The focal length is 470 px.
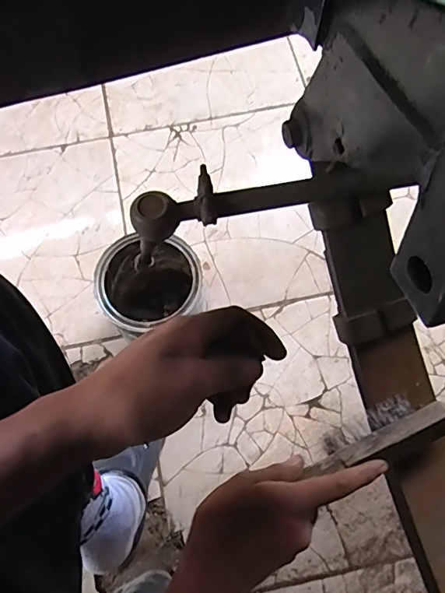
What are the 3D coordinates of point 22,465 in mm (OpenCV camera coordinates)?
(-109, 92, 255)

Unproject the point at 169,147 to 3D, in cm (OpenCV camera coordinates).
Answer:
(-10.2, -29.0, 91.7)

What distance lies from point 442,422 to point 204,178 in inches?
11.77

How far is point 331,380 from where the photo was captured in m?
0.750

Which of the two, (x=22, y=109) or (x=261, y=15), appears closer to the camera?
(x=261, y=15)

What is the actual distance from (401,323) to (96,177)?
0.652 m

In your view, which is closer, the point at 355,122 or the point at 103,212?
the point at 355,122

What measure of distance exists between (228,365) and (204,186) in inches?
6.85

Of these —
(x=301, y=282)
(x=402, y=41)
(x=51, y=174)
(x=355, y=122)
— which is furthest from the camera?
(x=51, y=174)

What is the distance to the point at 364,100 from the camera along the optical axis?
0.290 m

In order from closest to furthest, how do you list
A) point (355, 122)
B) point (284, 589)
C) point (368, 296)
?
point (355, 122), point (368, 296), point (284, 589)

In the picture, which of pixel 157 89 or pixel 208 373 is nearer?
pixel 208 373

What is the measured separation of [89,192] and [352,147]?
0.659 m

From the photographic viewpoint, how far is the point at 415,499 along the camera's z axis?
437 mm

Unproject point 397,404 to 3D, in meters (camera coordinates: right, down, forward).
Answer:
(0.167, 0.103, 0.448)

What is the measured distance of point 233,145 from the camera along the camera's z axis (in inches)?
35.68

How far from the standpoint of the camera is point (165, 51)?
33.2cm

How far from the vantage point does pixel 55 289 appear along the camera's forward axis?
0.816m

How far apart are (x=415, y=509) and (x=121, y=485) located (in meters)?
0.358

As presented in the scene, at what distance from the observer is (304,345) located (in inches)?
30.22

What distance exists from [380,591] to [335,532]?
0.299ft

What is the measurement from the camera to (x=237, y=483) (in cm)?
38.9

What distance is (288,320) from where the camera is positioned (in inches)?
30.97
